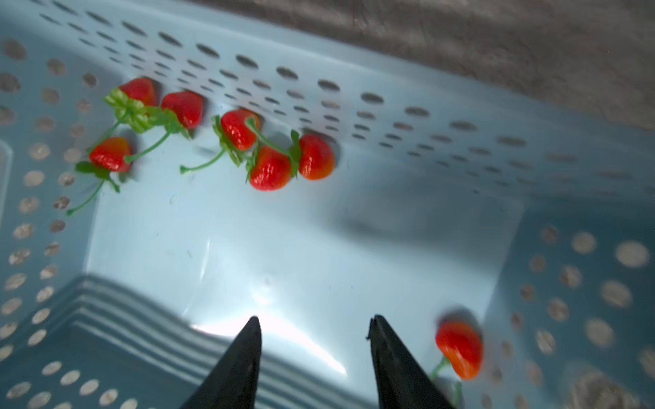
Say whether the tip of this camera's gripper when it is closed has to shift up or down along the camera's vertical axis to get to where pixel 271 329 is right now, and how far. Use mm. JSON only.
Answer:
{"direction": "down", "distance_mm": 30}

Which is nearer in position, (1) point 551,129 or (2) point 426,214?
(1) point 551,129

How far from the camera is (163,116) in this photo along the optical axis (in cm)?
14.4

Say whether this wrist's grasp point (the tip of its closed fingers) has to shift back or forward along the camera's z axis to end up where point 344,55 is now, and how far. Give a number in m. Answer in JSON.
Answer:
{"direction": "back", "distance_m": 0.032}

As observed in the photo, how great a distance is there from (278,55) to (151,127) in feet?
0.42

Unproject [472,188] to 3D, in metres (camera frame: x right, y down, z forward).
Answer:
(0.091, -0.007, 0.136)

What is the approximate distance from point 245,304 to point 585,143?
0.17 metres

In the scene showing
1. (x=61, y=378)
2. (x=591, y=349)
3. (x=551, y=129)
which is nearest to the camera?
(x=551, y=129)

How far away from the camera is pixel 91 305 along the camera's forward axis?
0.17 metres

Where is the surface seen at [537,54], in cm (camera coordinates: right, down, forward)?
(12.7, -7.9, 13.3)

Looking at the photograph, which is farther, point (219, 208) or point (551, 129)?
point (219, 208)

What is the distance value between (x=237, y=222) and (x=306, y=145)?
0.221 ft

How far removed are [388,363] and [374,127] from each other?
0.08 meters

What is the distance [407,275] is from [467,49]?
0.13 meters

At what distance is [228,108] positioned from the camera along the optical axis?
5.86 inches

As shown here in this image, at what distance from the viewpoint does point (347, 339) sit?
0.494 ft

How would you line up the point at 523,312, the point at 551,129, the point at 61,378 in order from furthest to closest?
the point at 61,378, the point at 523,312, the point at 551,129

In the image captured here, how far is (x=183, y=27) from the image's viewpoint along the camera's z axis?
75 mm

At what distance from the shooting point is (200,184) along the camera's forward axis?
0.15 meters

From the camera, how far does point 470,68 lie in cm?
13.6

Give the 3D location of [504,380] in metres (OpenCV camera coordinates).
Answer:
(0.092, 0.083, 0.114)

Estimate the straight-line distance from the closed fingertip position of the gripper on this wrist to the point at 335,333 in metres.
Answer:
0.06

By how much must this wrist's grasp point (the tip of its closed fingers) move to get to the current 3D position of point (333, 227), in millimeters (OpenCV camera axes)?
(9, -35, 53)

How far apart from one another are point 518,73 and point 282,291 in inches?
7.51

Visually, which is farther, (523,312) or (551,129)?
(523,312)

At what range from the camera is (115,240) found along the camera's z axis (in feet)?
0.54

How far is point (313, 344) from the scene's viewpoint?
0.501 feet
